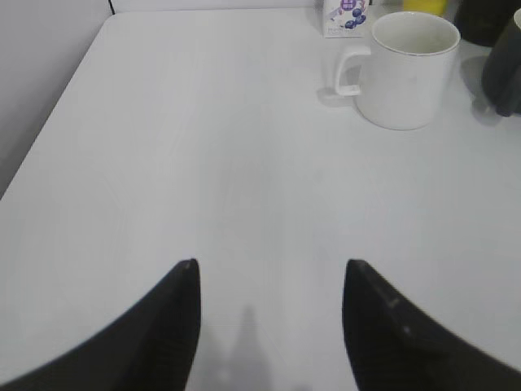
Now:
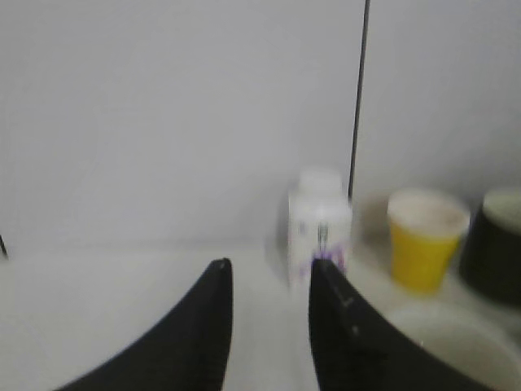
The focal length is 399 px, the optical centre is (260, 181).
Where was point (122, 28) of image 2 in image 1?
out of view
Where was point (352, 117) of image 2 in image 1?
out of view
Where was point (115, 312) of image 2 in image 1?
[198, 39]
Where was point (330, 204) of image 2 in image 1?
out of view
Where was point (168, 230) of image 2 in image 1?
out of view
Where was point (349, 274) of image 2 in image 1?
[369, 21]
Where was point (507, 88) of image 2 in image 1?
out of view
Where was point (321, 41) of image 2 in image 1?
out of view
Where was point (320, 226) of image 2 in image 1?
out of view
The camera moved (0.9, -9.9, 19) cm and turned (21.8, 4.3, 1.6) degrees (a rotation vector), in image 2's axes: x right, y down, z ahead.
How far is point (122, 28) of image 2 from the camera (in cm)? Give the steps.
In image 1: out of view, so can't triangulate
Depth ≈ 36.7 cm
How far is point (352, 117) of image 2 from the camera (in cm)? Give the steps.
In image 1: out of view, so can't triangulate
Depth ≈ 41.9 cm
